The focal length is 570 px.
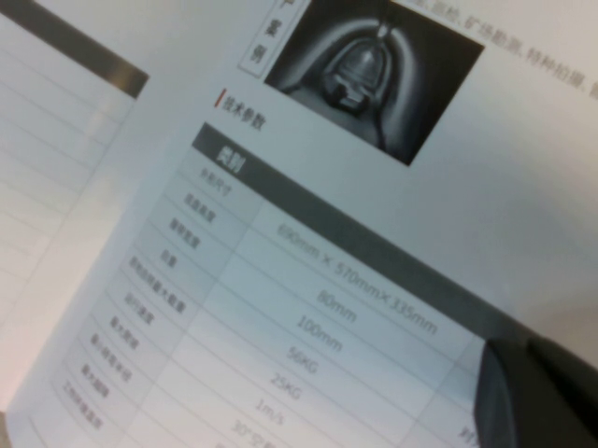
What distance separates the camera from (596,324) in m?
0.122

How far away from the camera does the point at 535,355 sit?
0.108 metres

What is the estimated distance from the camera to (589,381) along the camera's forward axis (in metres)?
0.101

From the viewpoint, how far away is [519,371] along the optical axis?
0.102 metres
